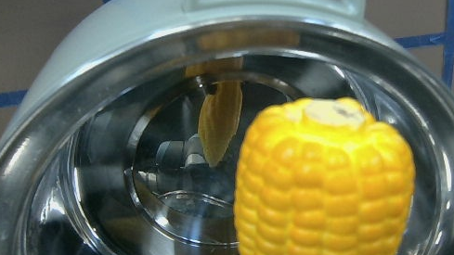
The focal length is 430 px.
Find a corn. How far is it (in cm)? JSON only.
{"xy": [326, 172], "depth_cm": 10.1}
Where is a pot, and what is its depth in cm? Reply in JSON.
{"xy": [103, 208], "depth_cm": 27.1}
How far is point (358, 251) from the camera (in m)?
0.106
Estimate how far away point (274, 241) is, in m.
0.108
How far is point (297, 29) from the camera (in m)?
0.166
